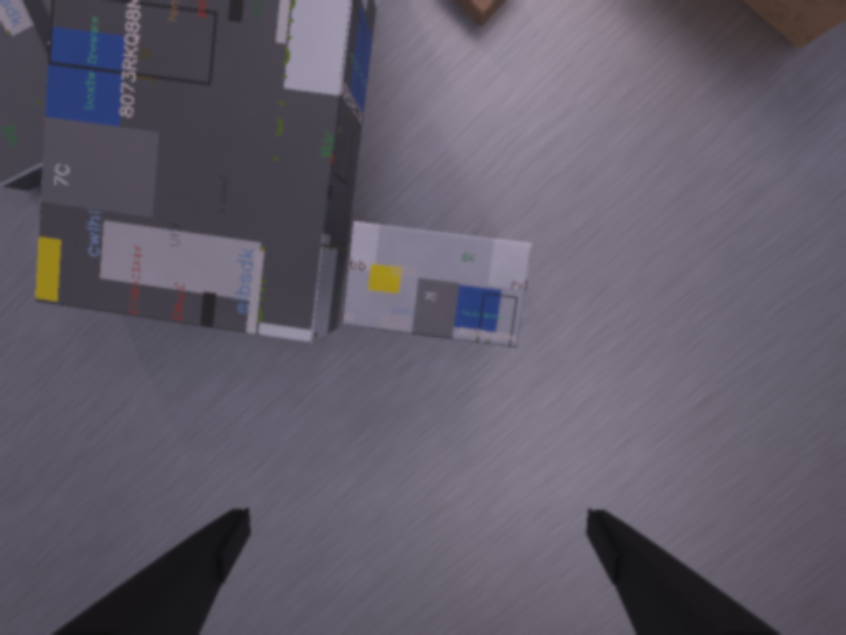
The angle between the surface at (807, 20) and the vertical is 0 deg.
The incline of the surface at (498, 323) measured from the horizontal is 0 deg.
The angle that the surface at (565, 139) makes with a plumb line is 90 deg.
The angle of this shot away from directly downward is 7 deg.
